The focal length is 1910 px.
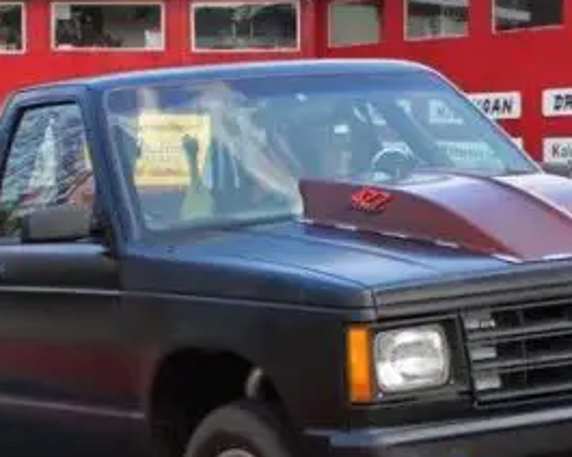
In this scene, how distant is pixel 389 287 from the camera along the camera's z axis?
18.1ft

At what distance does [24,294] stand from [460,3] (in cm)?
3305

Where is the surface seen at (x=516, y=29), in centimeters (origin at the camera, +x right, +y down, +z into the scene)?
(459, -396, 3826)

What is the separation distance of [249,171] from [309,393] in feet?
4.47

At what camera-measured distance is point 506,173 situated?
706 centimetres

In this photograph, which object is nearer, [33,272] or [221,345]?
[221,345]

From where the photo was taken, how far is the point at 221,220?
21.7ft

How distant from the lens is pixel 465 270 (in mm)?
5697

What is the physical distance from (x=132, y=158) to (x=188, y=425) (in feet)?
3.31

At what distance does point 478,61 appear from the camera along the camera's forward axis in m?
39.0

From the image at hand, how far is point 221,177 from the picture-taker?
6.76m

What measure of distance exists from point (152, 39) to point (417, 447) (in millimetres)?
37002

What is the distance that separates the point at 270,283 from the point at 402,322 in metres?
0.49

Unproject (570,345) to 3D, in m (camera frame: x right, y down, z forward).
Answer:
(0.86, 0.36, 5.78)

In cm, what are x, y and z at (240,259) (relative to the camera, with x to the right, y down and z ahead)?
(-14, 10, 604)

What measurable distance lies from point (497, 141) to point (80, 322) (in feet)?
5.76

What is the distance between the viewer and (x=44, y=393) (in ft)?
23.1

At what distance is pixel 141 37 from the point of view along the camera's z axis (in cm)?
4209

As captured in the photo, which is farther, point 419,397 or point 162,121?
point 162,121

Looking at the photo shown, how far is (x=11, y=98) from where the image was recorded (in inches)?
304

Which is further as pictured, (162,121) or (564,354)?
(162,121)
